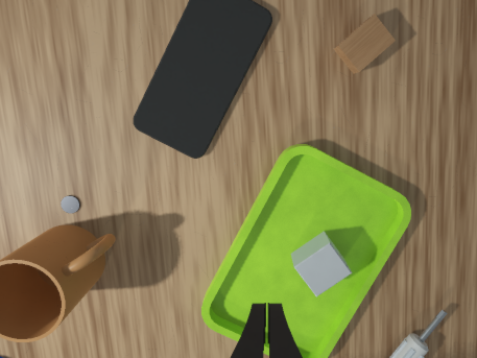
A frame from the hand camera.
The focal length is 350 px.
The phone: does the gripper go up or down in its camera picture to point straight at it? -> Move the hand up.
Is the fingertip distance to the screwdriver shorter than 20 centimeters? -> Nope
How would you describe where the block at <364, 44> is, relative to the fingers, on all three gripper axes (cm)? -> 8.9 centimeters right, 15.8 centimeters up and 17.0 centimeters forward from the fingertips.
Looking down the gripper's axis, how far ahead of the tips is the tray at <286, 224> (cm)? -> I'd say 19.3 centimeters.
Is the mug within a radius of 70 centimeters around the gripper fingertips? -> Yep
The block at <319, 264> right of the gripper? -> Yep
